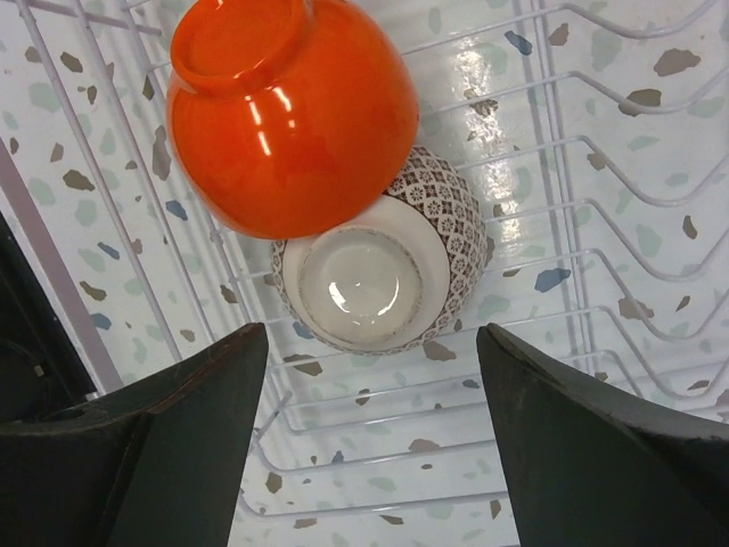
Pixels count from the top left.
[request] Range to the spot at pixel x=677, y=62 in m? Tell me briefly.
[reply] Looks like 0.224 m.
[request] What is the Euclidean distance between the spot at pixel x=608, y=422 and the spot at pixel x=677, y=62 in m? Tell me briefly.
[reply] roughly 0.234 m
[request] Please give distance of the spot at pixel x=288, y=344 from the spot at pixel x=604, y=495. Report lengths in m. Tell me briefly.
[reply] Straight line: 0.248 m.
[request] I'd like the distance from the camera to the spot at pixel x=206, y=205. Report lengths in m. Tell me briefly.
[reply] About 0.192 m from the camera.
[request] What depth would a depth sensor at the camera report for the spot at pixel x=604, y=495 in m? Tell me briefly.
[reply] Looks like 0.069 m.
[request] Is it the case that the spot at pixel x=288, y=344 is closer to the camera than the spot at pixel x=608, y=422? Write 1 for yes and 0 for no.
[reply] 0
